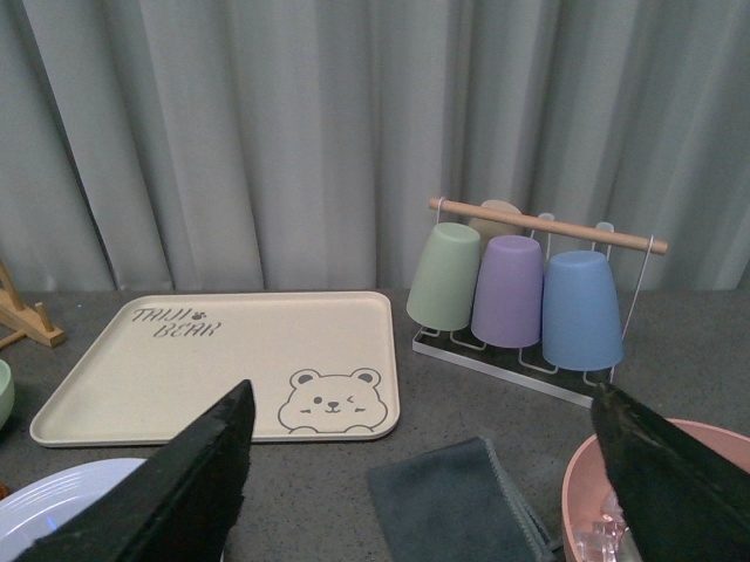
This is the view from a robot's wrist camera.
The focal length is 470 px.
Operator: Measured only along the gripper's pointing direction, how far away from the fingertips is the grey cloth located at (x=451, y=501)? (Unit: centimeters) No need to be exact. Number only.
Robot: 18
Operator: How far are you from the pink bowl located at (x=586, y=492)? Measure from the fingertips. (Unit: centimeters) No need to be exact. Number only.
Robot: 32
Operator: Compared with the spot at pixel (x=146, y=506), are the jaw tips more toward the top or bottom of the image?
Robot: top
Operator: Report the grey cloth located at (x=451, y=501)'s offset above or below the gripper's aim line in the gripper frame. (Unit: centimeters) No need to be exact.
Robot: 29 down
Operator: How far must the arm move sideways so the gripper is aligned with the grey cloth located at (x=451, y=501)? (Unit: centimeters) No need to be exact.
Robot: 6 to the right
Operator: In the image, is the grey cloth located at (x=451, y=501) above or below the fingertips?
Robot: below
